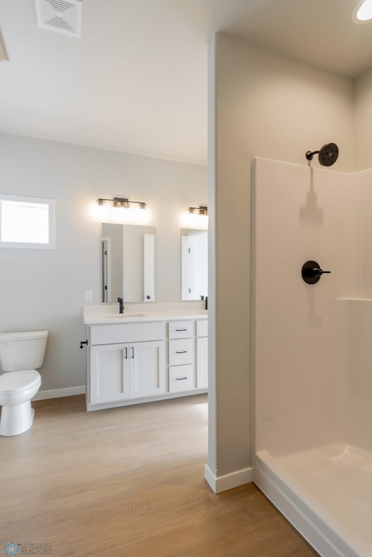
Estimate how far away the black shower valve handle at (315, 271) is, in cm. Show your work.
Endpoints: (301, 270), (330, 273)
Real size ≈ 18.4 cm
Size in pixels = sqrt((330 - 301)^2 + (273 - 270)^2) = 29 px
Focal length ≈ 280 px
Distance from the camera = focal length * real size / size in pixels = 280 * 18.4 / 29 = 177.7 cm
